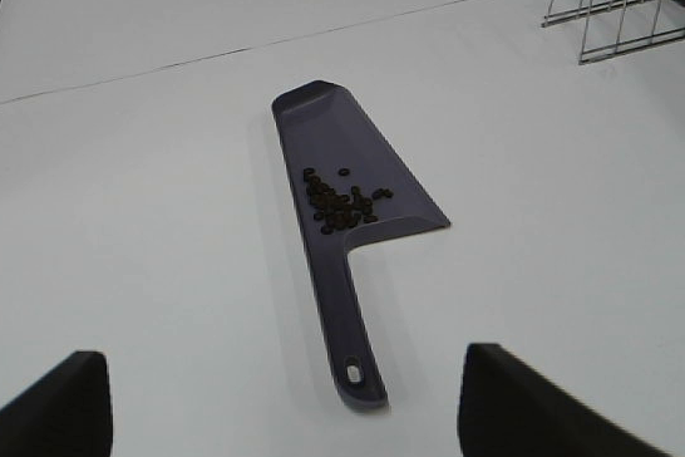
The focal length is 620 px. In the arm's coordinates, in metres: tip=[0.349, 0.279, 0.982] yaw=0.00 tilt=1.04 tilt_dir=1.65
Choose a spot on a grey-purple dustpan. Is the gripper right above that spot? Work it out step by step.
Grey-purple dustpan: at (353, 224)
Where the gripper would land: below the picture
Error right in the picture ≈ 0.026 m
Error up in the picture ≈ 0.254 m
Picture right, in the arm's axes = (cos(yaw), sin(yaw)) = (cos(0.00), sin(0.00)) = (1.000, 0.000)
Picture up, in the arm's axes = (-sin(yaw), cos(yaw)) = (0.000, 1.000)
Move = error right × picture right + error up × picture up = 0.026 × (1.000, 0.000) + 0.254 × (0.000, 1.000) = (0.026, 0.254) m
New position = tip + move = (0.349, 0.279) + (0.026, 0.254) = (0.375, 0.533) m
Distance to move = √(0.026² + 0.254²) = 0.255 m
Lined up (within 0.02 m)? 0.255 ≥ 0.02, so no
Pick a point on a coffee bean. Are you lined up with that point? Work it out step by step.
Coffee bean: at (339, 202)
Where the gripper would land: below the picture
Error right in the picture ≈ 0.016 m
Error up in the picture ≈ 0.279 m
Picture right, in the arm's axes = (cos(yaw), sin(yaw)) = (cos(0.00), sin(0.00)) = (1.000, 0.000)
Picture up, in the arm's axes = (-sin(yaw), cos(yaw)) = (0.000, 1.000)
Move = error right × picture right + error up × picture up = 0.016 × (1.000, 0.000) + 0.279 × (0.000, 1.000) = (0.016, 0.279) m
New position = tip + move = (0.349, 0.279) + (0.016, 0.279) = (0.365, 0.558) m
Distance to move = √(0.016² + 0.279²) = 0.279 m
Lined up (within 0.02 m)? 0.279 ≥ 0.02, so no
